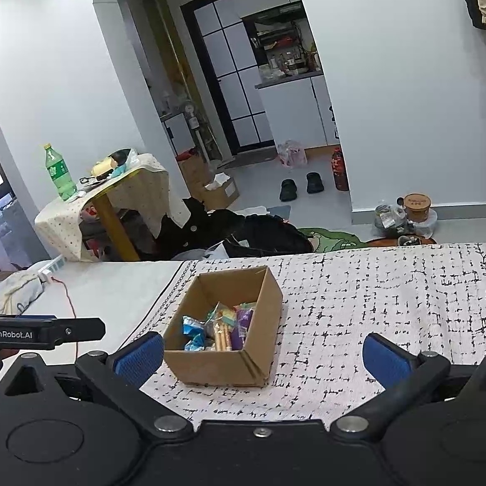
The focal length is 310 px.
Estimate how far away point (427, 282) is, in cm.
50.0
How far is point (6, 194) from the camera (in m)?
2.167
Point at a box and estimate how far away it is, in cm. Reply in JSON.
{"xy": [233, 286], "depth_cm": 61.2}
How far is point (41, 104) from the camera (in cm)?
133.1
